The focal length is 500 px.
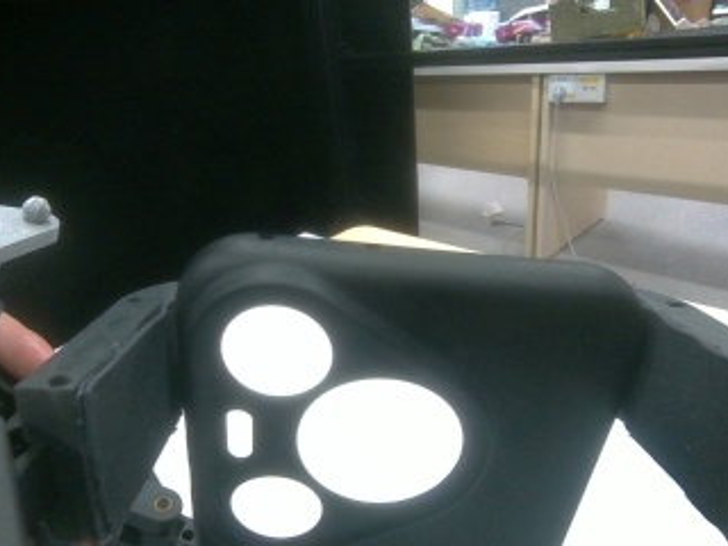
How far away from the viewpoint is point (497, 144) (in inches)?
69.40

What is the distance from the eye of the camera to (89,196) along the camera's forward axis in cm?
112.6

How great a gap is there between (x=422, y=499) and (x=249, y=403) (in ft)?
0.115

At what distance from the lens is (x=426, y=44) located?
6.044 ft

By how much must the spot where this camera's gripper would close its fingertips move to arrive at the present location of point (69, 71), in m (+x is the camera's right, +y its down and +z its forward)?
(-0.643, -0.442, 0.931)

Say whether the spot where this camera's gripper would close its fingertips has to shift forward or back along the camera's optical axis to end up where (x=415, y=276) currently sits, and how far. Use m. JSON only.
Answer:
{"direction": "back", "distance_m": 0.032}

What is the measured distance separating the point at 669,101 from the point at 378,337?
1.603 metres

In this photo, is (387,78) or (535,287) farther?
(387,78)

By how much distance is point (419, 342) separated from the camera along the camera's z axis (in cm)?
8.1

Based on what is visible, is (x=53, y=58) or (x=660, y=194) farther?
(x=660, y=194)

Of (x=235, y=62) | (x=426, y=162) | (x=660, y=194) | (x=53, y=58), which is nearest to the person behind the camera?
(x=53, y=58)

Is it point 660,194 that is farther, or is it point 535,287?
point 660,194

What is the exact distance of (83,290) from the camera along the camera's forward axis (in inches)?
45.87

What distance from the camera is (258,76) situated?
1.378 m

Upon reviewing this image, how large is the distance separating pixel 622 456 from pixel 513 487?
234 millimetres

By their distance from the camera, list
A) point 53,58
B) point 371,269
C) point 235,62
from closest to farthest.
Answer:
point 371,269 → point 53,58 → point 235,62

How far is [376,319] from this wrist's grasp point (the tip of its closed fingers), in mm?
33

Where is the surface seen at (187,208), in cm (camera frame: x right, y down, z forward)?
(-47.7, -17.5, 132.3)

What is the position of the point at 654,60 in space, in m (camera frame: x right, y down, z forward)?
(0.557, -0.409, 0.961)

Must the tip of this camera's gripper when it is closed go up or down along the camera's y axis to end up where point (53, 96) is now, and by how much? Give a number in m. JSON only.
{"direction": "up", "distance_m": 0.384}

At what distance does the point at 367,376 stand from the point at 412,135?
143.8cm

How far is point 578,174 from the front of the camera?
162.1 centimetres

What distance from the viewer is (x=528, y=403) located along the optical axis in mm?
85

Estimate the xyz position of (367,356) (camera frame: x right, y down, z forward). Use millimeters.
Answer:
(0, 14, 81)

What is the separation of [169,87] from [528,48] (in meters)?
0.857

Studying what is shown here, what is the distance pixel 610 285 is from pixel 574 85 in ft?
5.348

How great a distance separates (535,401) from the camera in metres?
0.085
